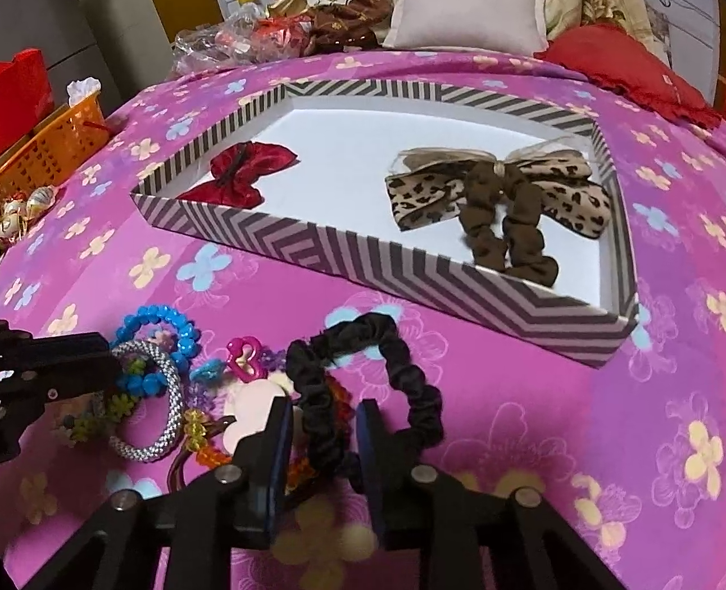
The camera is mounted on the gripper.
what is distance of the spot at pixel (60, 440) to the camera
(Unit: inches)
5.0 in
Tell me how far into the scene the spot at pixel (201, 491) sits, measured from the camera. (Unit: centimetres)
6.3 cm
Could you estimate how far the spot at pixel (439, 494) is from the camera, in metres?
0.068 m
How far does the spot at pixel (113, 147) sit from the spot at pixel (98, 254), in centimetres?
40.3 cm
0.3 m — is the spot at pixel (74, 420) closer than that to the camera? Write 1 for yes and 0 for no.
1
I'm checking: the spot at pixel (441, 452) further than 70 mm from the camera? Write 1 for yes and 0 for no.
1
